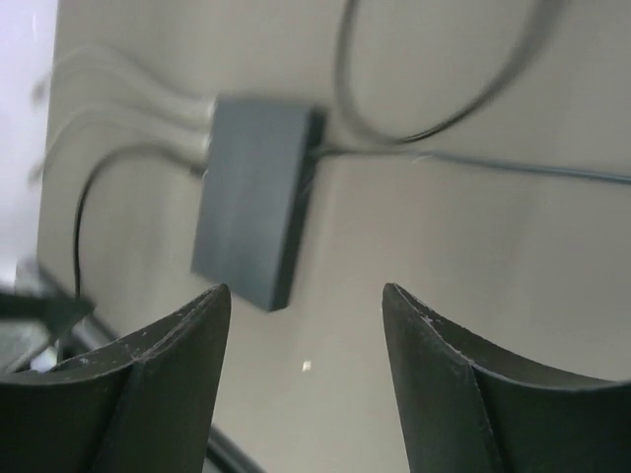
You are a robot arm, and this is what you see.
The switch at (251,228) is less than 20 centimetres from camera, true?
no

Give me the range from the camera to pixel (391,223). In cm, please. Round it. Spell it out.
twenty-six centimetres

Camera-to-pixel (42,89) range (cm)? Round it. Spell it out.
sixty centimetres

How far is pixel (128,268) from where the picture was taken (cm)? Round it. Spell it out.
forty-six centimetres

